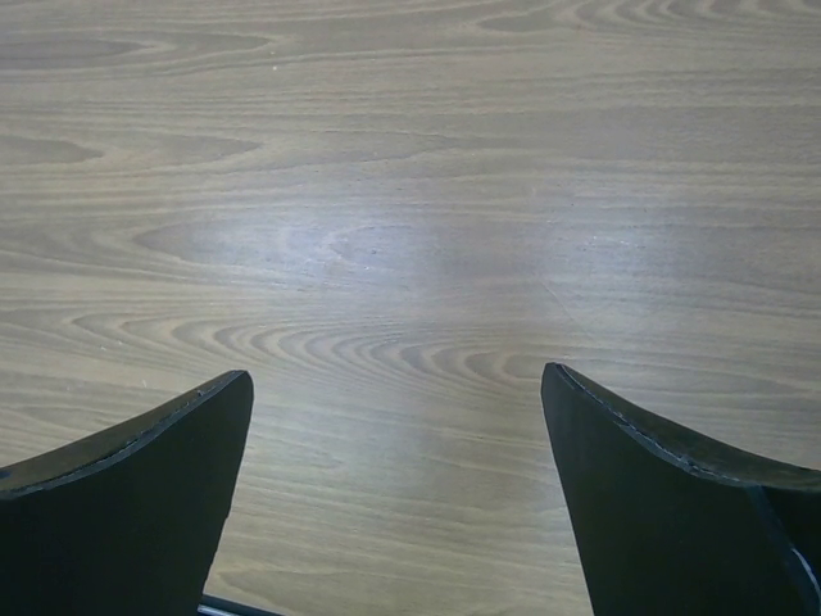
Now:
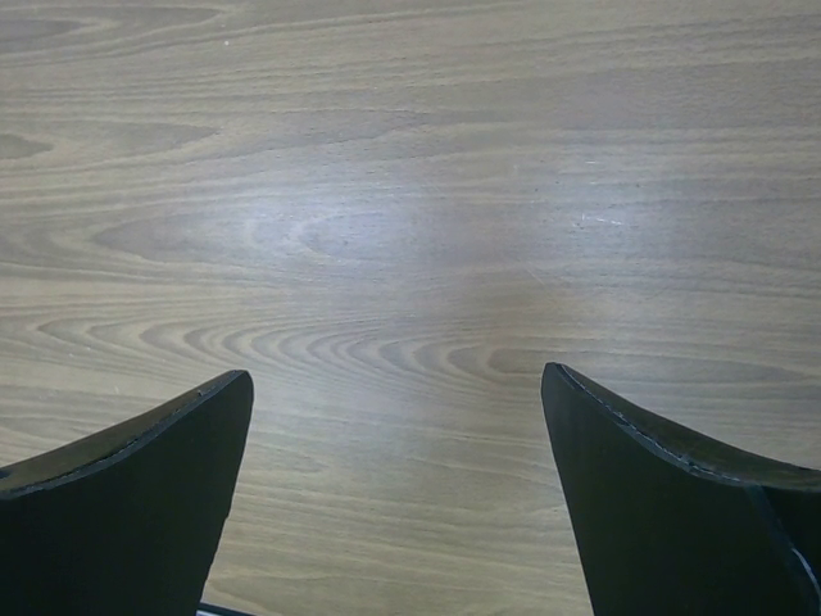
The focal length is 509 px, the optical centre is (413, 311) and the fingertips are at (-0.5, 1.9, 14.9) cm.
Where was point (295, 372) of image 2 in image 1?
[319, 371]
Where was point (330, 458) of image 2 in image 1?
[347, 455]
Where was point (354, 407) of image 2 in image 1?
[373, 406]
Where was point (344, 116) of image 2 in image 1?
[379, 137]
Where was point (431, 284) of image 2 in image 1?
[452, 293]
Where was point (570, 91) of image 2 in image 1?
[586, 124]
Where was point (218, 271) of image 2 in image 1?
[251, 273]
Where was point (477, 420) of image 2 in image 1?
[491, 422]
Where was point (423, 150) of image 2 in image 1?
[451, 171]
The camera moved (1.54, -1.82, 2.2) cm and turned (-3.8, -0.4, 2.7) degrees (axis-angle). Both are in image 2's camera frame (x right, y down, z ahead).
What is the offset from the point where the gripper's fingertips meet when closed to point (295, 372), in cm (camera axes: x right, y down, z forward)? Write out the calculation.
Same point in image 1: (319, 371)
Lens distortion: small
With the camera's turn undone = (319, 371) rotated by (3.8, 0.4, -2.7) degrees = (325, 341)
Disparity in y = 341 - 372 = -31 px
Pixels from centre = 341 - 311 = 30 px
Depth = (focal length * move down - pixels from centre * move ahead) / disparity = (509 * (-1.82) - 30 * 2.2) / (-31) = (-926.38 - 66) / (-31) = -992.38 / (-31) = 32.0 cm
Right of the camera = (x - centre x) * depth / focal length = (295 - 413) * 32.0 / 509 = -7.4 cm
Down from the camera = (y - centre y) * depth / focal length = (372 - 311) * 32.0 / 509 = 3.8 cm
Offset = (right, down, depth) - fingertips = (-7.4, 3.8, 32.0) - (-0.5, 1.9, 14.9) = (-6.9, 1.9, 17.1) cm
Would closing now pinch that exact spot? no
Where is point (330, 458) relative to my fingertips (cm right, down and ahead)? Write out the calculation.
Same point in image 1: (347, 455)
Lens distortion: small
With the camera's turn undone = (347, 455) rotated by (3.8, 0.4, -2.7) degrees = (358, 422)
Disparity in y = 422 - 458 = -36 px
Pixels from centre = 422 - 311 = 111 px
Depth = (focal length * move down - pixels from centre * move ahead) / disparity = (509 * (-1.82) - 111 * 2.2) / (-36) = (-926.38 - 244.2) / (-36) = -1170.58 / (-36) = 32.5 cm
Right of the camera = (x - centre x) * depth / focal length = (330 - 413) * 32.5 / 509 = -5.3 cm
Down from the camera = (y - centre y) * depth / focal length = (458 - 311) * 32.5 / 509 = 9.4 cm
Offset = (right, down, depth) - fingertips = (-5.3, 9.4, 32.5) - (-0.5, 1.9, 14.9) = (-4.8, 7.5, 17.6) cm
Would closing now pinch that exact spot? no
